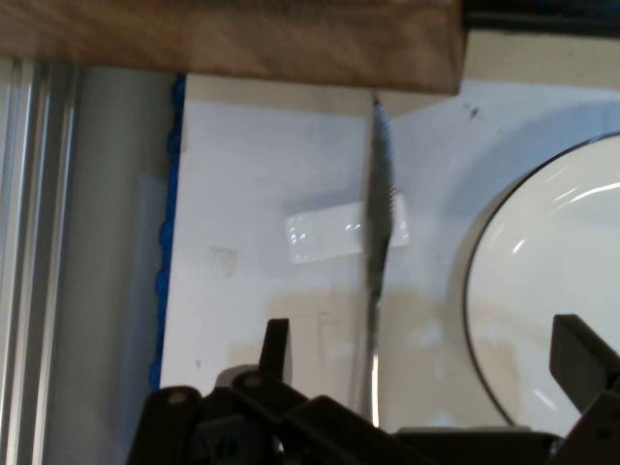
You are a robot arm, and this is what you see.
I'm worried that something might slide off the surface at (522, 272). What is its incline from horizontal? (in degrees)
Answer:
25
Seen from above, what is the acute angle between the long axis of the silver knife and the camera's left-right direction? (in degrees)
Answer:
88
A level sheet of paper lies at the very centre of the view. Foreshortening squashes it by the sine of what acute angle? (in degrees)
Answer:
73
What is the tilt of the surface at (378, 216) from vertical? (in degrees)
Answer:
80
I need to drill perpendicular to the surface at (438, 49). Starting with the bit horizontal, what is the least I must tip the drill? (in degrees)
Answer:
2
